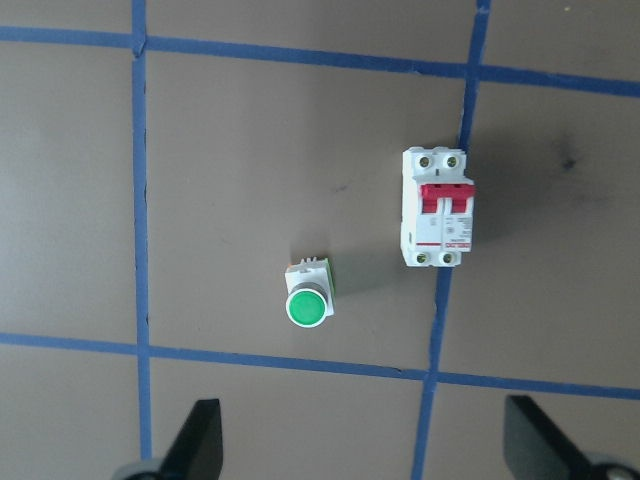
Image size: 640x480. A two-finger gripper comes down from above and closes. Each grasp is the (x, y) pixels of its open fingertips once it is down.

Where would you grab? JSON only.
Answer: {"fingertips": [[276, 295], [345, 281]]}

